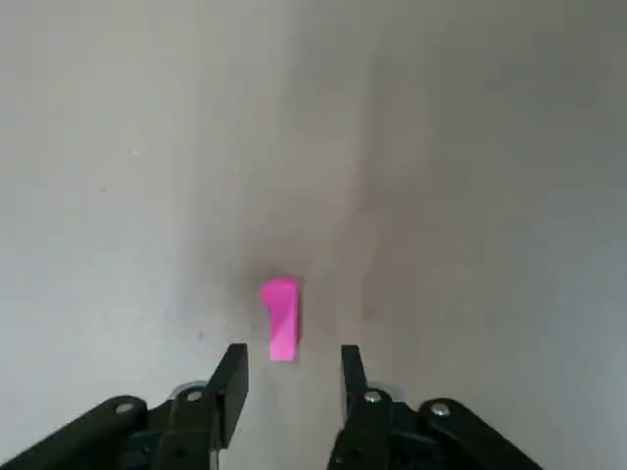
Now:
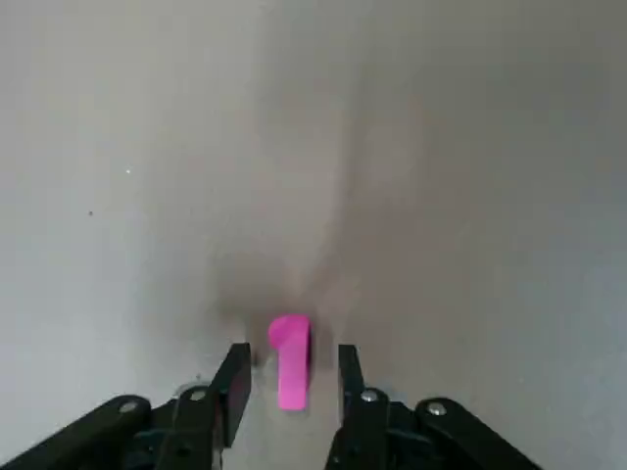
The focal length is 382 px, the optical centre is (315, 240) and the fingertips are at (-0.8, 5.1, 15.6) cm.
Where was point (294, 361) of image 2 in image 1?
[284, 316]
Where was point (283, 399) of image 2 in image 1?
[274, 350]
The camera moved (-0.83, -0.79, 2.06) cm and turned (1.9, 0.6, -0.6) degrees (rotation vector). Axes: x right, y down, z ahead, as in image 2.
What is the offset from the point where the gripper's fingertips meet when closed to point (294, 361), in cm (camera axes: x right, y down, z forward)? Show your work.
Match in image 1: (284, 316)
Lens distortion: small
Without the rotation = (284, 316) rotated by (-1.9, -0.6, 0.6) degrees = (279, 329)
Disparity in y = 329 − 361 = -32 px
Pixels from centre = 329 − 240 = 89 px
Depth = (focal length × move down − pixels from centre × move ahead) / disparity = (382 × (-0.79) − 89 × 2.06) / (-32) = (-301.78 − 183.34) / (-32) = -485.12 / (-32) = 15.2 cm
Right of the camera = (x − centre x) × depth / focal length = (294 − 315) × 15.2 / 382 = -0.8 cm
Down from the camera = (y − centre y) × depth / focal length = (361 − 240) × 15.2 / 382 = 4.8 cm
From the fingertips = (right, down, depth) − fingertips = (-0.8, 4.8, 15.2) − (-0.8, 5.1, 15.6) = (0.0, -0.3, -0.4) cm
Between the fingers? yes
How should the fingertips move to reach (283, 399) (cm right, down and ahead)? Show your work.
Match in image 1: (274, 350)
Lens distortion: small
Without the rotation = (274, 350) rotated by (-1.9, -0.6, 0.6) degrees = (268, 364)
Disparity in y = 364 − 399 = -35 px
Pixels from centre = 364 − 240 = 124 px
Depth = (focal length × move down − pixels from centre × move ahead) / disparity = (382 × (-0.79) − 124 × 2.06) / (-35) = (-301.78 − 255.44) / (-35) = -557.22 / (-35) = 15.9 cm
Right of the camera = (x − centre x) × depth / focal length = (283 − 315) × 15.9 / 382 = -1.3 cm
Down from the camera = (y − centre y) × depth / focal length = (399 − 240) × 15.9 / 382 = 6.6 cm
From the fingertips = (right, down, depth) − fingertips = (-1.3, 6.6, 15.9) − (-0.8, 5.1, 15.6) = (-0.5, 1.5, 0.3) cm
Between the fingers? maybe
